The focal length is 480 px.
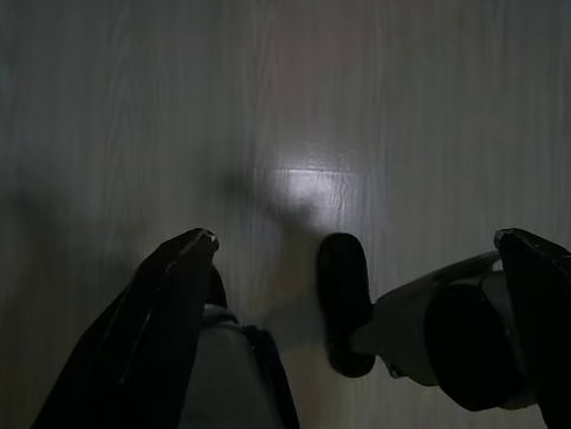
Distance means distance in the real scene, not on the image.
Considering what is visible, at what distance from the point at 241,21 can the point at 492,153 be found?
0.40 m

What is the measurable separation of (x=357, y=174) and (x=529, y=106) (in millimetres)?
297

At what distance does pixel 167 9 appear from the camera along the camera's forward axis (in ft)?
1.95

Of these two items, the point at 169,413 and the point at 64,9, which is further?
the point at 64,9

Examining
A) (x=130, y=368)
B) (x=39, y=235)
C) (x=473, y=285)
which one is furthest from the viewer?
(x=39, y=235)

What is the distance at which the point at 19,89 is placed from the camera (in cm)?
57.1

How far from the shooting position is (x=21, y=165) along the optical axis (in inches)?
22.67

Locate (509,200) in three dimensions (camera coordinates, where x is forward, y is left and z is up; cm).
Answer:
(67.3, -32.8, 2.0)

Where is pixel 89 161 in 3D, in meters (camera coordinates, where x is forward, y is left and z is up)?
(0.583, 0.232, 0.063)

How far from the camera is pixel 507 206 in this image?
0.67 metres

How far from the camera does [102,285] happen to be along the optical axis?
22.86 inches

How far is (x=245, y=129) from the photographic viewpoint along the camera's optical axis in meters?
0.61

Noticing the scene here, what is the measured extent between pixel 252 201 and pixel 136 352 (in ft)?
1.77

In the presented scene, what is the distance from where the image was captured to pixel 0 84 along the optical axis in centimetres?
56.9

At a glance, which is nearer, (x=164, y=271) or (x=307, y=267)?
(x=164, y=271)

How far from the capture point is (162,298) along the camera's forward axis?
0.272ft

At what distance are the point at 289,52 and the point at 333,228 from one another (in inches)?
9.36

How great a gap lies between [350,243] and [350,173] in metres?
0.10

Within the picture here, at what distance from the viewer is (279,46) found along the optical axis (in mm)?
613

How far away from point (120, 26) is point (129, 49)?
0.098 feet

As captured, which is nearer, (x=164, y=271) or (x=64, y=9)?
(x=164, y=271)

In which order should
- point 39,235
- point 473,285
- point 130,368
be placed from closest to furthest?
point 130,368 < point 473,285 < point 39,235

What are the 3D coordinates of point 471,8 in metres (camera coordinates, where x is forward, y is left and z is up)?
(0.672, -0.274, 0.304)
